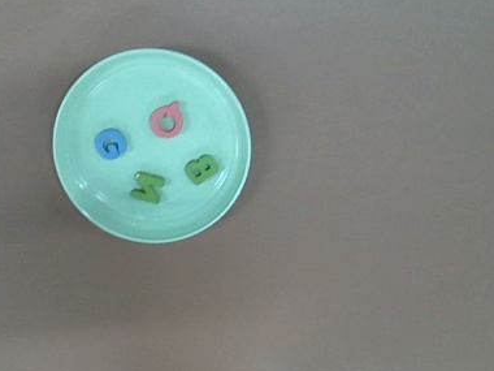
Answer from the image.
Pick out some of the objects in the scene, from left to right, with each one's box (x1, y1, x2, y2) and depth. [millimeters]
mint green plate: [53, 49, 251, 243], 502 mm
green letter: [130, 172, 165, 204], 534 mm
green letter: [185, 155, 220, 185], 526 mm

